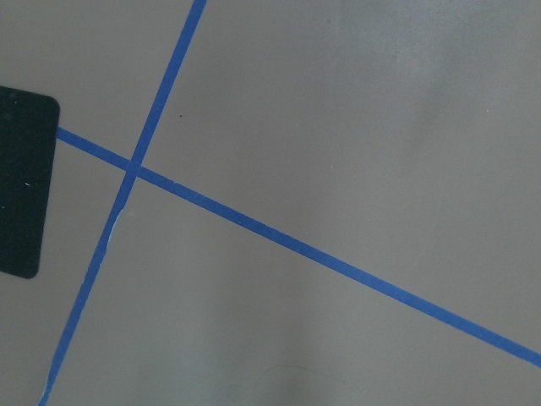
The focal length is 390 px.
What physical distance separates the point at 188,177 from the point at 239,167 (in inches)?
1.73

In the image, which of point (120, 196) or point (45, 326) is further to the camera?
point (45, 326)

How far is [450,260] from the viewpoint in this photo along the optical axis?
30.7cm

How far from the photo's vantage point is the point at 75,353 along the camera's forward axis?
1.183 ft

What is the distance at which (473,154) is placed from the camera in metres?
0.295

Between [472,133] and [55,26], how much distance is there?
346 mm

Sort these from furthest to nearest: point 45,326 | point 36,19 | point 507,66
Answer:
point 45,326, point 36,19, point 507,66

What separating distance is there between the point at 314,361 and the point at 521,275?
17.9 centimetres

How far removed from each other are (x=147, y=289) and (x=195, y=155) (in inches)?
4.99

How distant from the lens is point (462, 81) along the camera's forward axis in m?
0.290

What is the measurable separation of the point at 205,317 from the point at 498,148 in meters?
0.272

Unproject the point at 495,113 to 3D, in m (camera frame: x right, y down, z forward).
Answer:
(0.167, -0.065, 0.290)

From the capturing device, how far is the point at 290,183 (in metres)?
0.315

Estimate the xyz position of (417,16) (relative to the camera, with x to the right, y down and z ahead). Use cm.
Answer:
(10.8, -13.7, 28.8)

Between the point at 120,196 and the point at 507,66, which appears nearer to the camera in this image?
the point at 507,66

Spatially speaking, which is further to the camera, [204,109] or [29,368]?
[29,368]

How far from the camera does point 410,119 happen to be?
298 millimetres

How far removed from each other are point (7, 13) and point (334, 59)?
10.95 inches

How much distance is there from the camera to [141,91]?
1.055ft

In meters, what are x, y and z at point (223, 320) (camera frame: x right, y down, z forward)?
(-0.041, 0.104, 0.338)

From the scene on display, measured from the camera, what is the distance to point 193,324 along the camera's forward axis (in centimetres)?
34.2

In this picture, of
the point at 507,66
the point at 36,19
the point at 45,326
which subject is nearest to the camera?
the point at 507,66

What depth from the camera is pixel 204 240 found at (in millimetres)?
331
